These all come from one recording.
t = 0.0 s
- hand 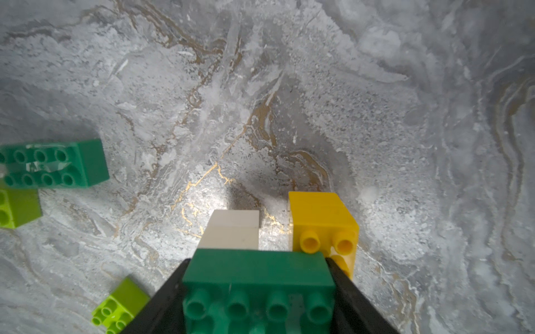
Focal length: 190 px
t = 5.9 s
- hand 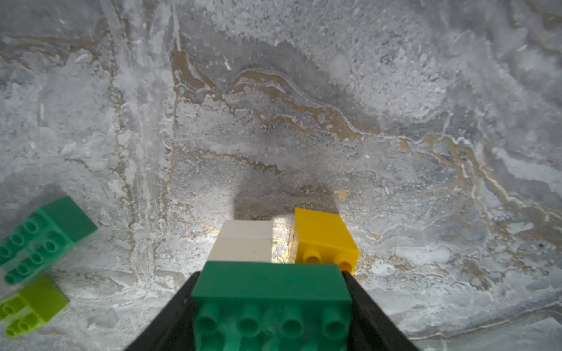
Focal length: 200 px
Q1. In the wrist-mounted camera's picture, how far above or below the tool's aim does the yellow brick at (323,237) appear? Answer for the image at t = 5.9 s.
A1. 0.013 m up

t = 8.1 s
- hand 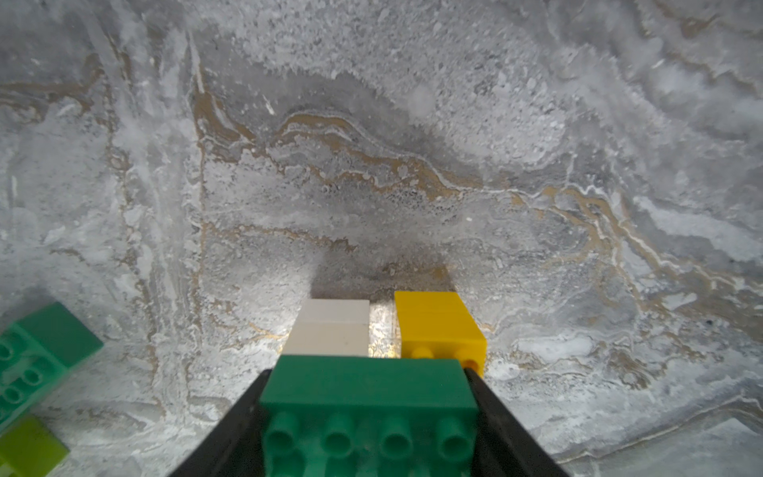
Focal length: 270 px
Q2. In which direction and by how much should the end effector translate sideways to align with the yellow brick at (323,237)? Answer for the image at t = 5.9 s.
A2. 0.026 m right

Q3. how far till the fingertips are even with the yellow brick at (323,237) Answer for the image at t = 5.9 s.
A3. 0.015 m

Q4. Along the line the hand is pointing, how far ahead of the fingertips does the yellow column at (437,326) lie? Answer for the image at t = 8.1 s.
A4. 0.015 m

